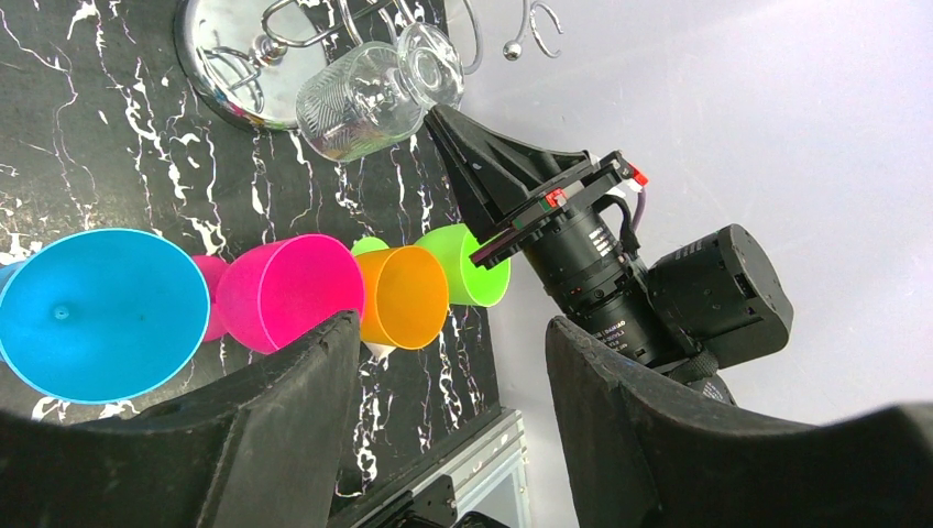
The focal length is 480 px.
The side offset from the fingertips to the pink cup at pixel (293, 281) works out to 12.0 centimeters left.
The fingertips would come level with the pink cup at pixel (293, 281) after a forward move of 13.7 centimeters.
